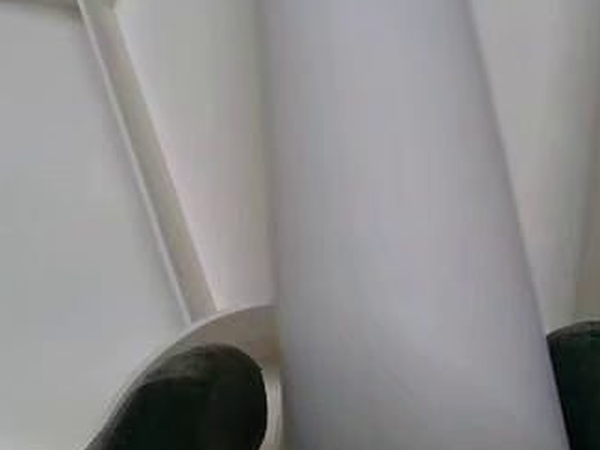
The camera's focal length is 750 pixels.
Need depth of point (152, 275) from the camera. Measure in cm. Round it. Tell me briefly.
It's about 16 cm away.
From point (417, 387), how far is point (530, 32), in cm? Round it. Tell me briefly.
~11 cm
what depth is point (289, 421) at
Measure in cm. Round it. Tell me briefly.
10 cm.
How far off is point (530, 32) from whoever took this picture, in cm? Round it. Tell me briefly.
Around 17 cm.
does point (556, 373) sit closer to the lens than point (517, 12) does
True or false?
True
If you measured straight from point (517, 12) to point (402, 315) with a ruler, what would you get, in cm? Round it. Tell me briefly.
Straight line: 10 cm.
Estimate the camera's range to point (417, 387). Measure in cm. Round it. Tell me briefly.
It's roughly 9 cm from the lens.
